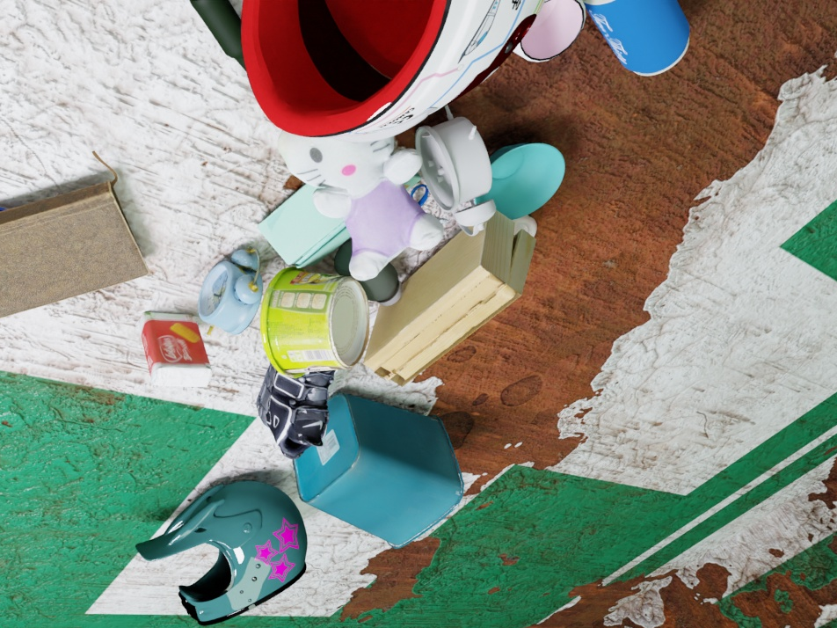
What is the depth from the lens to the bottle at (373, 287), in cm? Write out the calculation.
Edges: (339, 247), (399, 298)
Actual span across the view ≈ 10.7 cm
Apparent span = √((399 − 339)² + (298 − 247)²) = 79 px
Focal length ≈ 810 px
Distance from the camera = focal length × actual span / apparent span = 810 × 10.7 / 79 = 109.7 cm
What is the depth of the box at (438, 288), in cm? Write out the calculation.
Edges: (364, 364), (528, 233)
Actual span across the view ≈ 28.0 cm
Apparent span = √((528 − 364)² + (364 − 233)²) = 210 px
Distance from the camera = focal length × actual span / apparent span = 810 × 28.0 / 210 = 108.0 cm
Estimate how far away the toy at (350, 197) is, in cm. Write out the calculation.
Edges: (284, 132), (373, 278)
Actual span across the view ≈ 19.2 cm
Apparent span = √((373 − 284)² + (278 − 132)²) = 171 px
Distance from the camera = focal length × actual span / apparent span = 810 × 19.2 / 171 = 90.9 cm
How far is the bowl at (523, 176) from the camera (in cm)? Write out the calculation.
Edges: (491, 174), (564, 174)
Actual span across the view ≈ 9.3 cm
Apparent span = 564 − 491 = 73 px
Distance from the camera = focal length × actual span / apparent span = 810 × 9.3 / 73 = 103.2 cm
